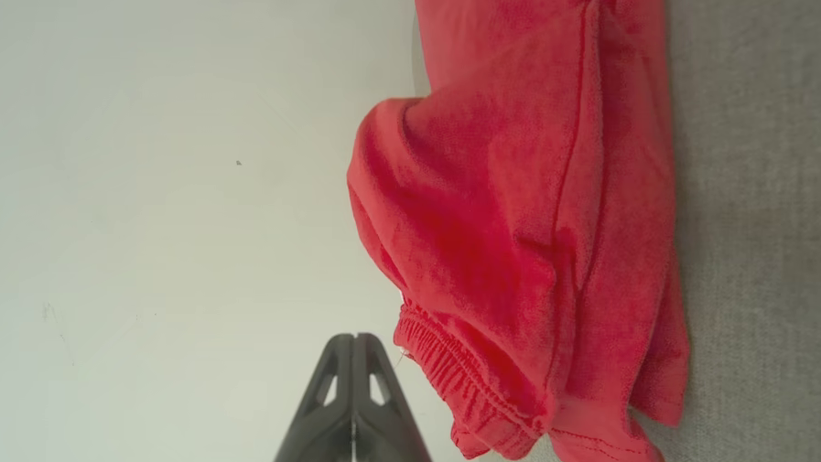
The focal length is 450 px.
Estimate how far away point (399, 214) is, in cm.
20.1
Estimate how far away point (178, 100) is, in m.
0.51
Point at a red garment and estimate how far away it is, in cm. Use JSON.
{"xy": [511, 173], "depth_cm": 17.8}
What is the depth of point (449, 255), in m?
0.19
